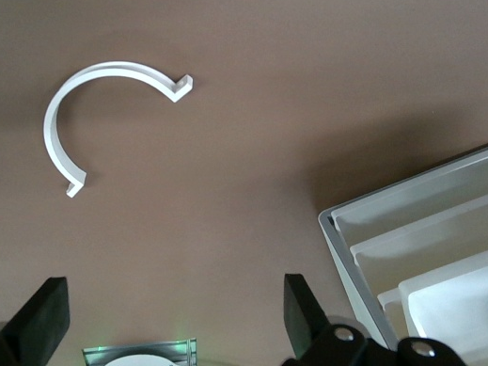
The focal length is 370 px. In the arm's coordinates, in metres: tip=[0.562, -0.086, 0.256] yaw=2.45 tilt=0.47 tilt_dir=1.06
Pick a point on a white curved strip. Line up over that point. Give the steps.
White curved strip: pixel (174, 90)
Where the gripper would land: (167, 79)
Offset right in the image ~ 0.006 m
Offset up in the image ~ -0.009 m
Image right, in the arm's axes = (cos(yaw), sin(yaw)) = (cos(2.45), sin(2.45)) = (-0.770, 0.638)
Image up, in the arm's axes = (-sin(yaw), cos(yaw)) = (-0.638, -0.770)
Move = offset right * image right + offset up * image up = 0.006 * (-0.770, 0.638) + (-0.009) * (-0.638, -0.770) = (0.001, 0.011) m
Target = tip + move = (0.562, -0.086) + (0.001, 0.011) = (0.563, -0.075) m
Length of the move = sqrt(0.001**2 + 0.011**2) = 0.011 m
Lined up before moving (within 0.02 m)? 0.011 < 0.02, so yes
